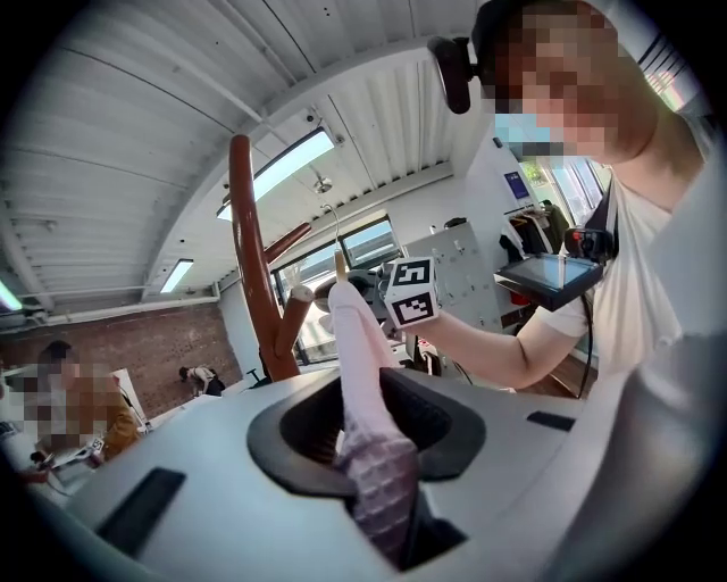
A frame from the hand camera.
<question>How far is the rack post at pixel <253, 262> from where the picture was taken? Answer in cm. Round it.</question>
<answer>15 centimeters</answer>
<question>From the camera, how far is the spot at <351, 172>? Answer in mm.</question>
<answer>1943 millimeters</answer>
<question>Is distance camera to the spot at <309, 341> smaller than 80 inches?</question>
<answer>No</answer>
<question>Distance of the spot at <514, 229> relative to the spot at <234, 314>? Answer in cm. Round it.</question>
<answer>584 centimeters</answer>
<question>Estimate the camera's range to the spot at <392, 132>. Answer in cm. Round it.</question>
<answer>142 centimeters</answer>
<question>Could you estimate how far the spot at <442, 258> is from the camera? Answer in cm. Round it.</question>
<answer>200 centimeters</answer>
